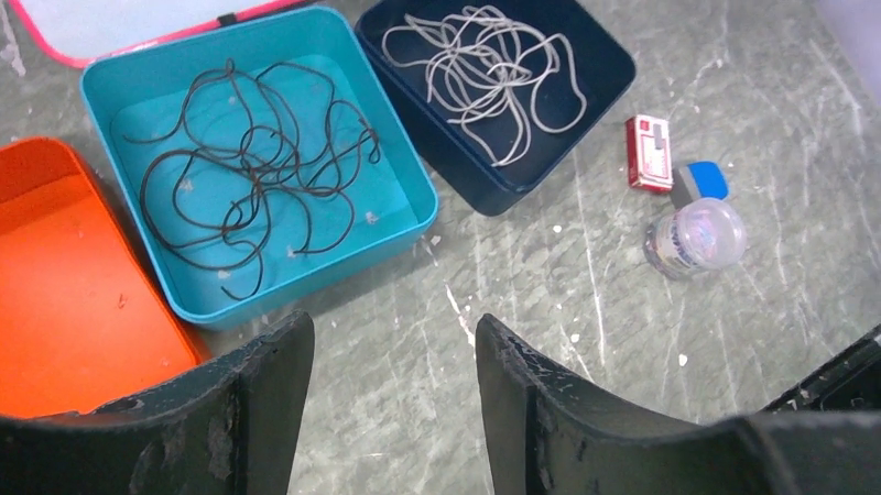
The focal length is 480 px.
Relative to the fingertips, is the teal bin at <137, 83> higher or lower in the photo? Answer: higher
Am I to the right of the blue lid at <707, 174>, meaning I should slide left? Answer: no
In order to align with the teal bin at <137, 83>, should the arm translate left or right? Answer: left
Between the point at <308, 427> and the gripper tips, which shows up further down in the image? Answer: the point at <308, 427>
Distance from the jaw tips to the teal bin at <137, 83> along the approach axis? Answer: 22.3 cm
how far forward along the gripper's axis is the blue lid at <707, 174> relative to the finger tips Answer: 26.8 cm
